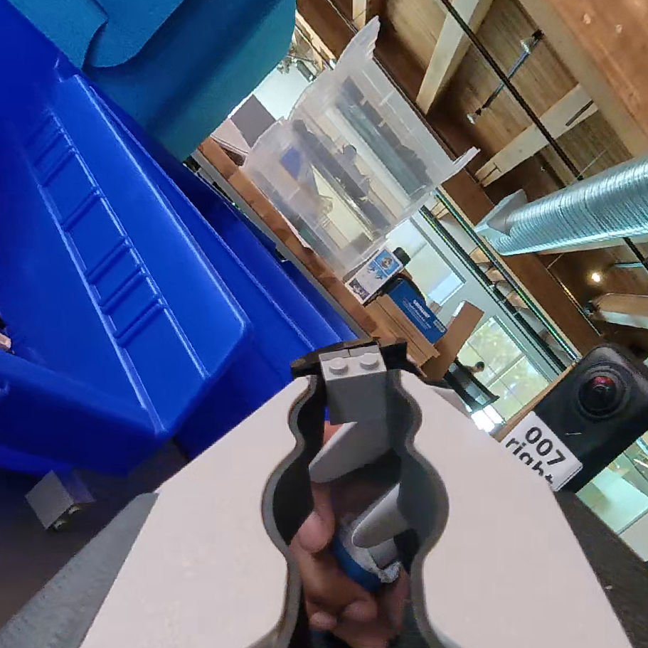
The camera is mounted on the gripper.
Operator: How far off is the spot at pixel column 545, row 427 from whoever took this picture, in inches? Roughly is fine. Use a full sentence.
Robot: In this image, the depth of the spot at pixel column 545, row 427 is roughly 11 in.
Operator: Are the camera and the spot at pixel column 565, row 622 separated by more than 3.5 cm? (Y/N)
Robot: Y
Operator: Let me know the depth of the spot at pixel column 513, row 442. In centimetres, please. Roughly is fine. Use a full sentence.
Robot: Seen from the camera, the spot at pixel column 513, row 442 lies at a depth of 29 cm.
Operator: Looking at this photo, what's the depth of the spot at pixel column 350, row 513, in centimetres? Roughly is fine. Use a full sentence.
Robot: From the viewpoint of this photo, the spot at pixel column 350, row 513 is 23 cm away.
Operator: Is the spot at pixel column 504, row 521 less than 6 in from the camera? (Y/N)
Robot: Y
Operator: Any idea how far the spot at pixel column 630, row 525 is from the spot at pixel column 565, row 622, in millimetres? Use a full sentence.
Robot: The distance separating the spot at pixel column 630, row 525 and the spot at pixel column 565, row 622 is roughly 5522 mm.
